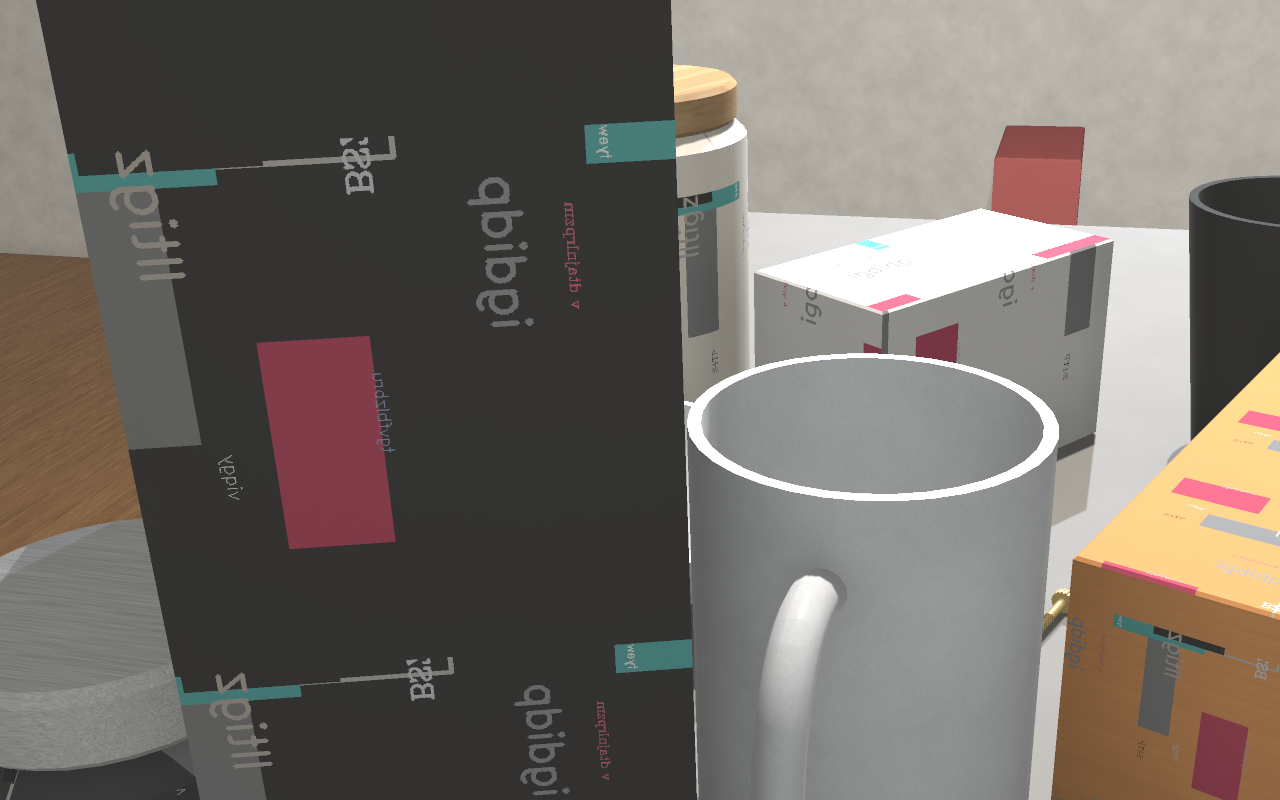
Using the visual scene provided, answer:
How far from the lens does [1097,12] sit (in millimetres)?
2771

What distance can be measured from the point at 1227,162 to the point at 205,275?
9.814ft

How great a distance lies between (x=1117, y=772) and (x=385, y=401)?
0.803ft

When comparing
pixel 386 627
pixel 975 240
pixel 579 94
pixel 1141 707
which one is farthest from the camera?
pixel 975 240

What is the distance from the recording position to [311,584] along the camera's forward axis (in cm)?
14.3

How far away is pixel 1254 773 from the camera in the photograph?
0.972 ft

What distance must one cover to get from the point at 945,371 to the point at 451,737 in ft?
0.648

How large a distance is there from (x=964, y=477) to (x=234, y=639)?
0.218 m

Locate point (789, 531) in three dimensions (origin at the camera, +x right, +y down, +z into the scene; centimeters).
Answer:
(2.9, 2.6, 26.7)

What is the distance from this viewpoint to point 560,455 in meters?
0.139

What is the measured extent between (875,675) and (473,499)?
154 millimetres

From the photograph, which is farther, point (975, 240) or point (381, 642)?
point (975, 240)

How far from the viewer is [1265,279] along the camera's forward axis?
1.487 ft

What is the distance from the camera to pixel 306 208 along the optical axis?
0.419ft

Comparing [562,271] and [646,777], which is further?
[646,777]

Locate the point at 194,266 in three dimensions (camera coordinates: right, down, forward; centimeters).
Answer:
(-4.2, -1.3, 12.9)

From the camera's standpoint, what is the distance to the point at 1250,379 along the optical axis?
1.548 feet

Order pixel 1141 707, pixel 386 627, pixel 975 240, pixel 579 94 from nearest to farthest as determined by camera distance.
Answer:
pixel 579 94 → pixel 386 627 → pixel 1141 707 → pixel 975 240

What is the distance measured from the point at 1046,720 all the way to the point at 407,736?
0.262m

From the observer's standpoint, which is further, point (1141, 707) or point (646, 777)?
point (1141, 707)

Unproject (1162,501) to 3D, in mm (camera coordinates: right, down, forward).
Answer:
(126, 25, 330)

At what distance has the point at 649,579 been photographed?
14.5cm

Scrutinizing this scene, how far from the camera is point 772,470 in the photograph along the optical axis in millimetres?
333
